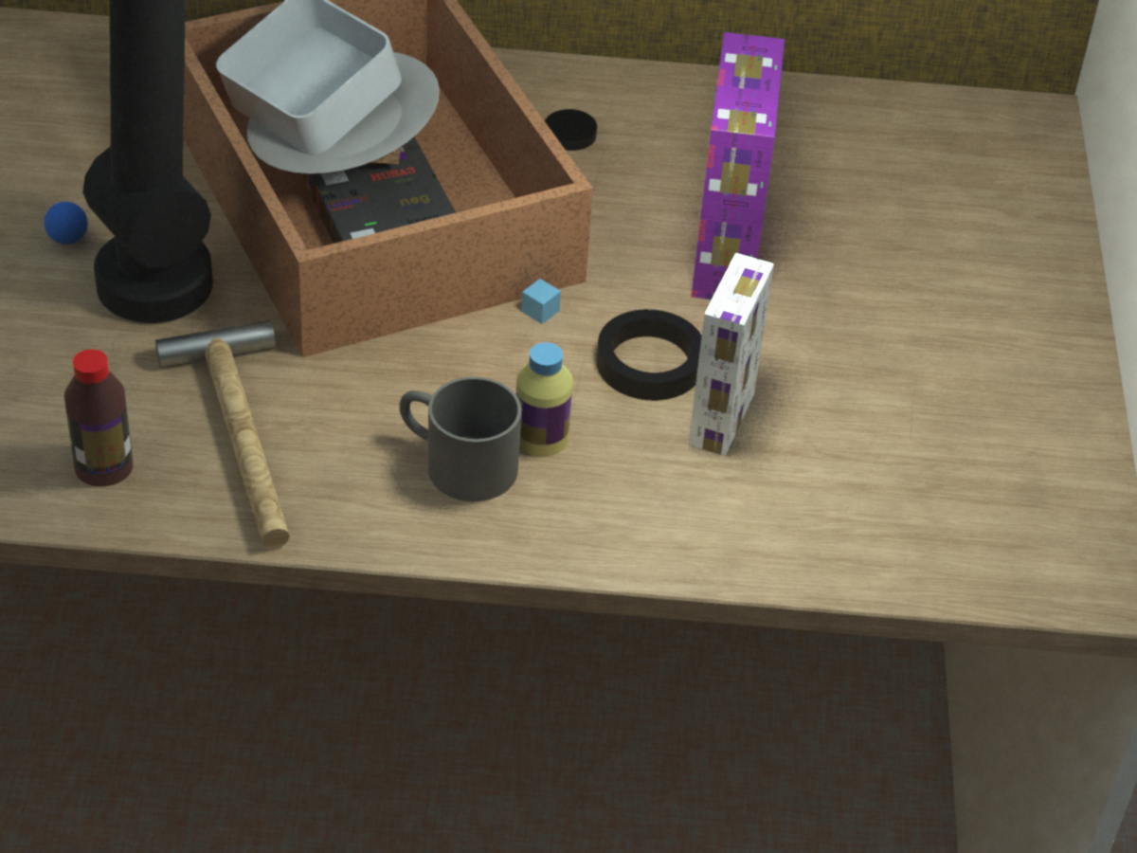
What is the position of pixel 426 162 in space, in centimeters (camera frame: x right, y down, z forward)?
(-14.6, -27.2, 235.4)

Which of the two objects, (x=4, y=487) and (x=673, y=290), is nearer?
(x=4, y=487)

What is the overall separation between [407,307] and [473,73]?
0.320 metres

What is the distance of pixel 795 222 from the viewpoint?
2.368 m

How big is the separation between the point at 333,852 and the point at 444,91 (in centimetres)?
98.8

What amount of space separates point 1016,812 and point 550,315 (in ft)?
2.680

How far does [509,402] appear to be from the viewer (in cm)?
206.3

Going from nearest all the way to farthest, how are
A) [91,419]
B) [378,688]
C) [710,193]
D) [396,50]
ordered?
1. [91,419]
2. [710,193]
3. [396,50]
4. [378,688]

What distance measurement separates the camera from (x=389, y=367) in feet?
7.155

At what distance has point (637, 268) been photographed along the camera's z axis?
2302mm

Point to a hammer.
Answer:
[236,410]

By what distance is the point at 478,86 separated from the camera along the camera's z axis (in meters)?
2.380

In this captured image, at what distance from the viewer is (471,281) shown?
7.260 ft

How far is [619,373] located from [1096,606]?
19.27 inches

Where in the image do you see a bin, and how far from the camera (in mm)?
(309, 73), 2354 mm

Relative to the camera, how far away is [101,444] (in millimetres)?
2014

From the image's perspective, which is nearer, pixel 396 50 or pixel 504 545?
pixel 504 545

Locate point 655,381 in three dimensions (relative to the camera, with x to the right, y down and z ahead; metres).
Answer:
(0.082, -0.042, 2.151)

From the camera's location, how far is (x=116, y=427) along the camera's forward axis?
2.010m
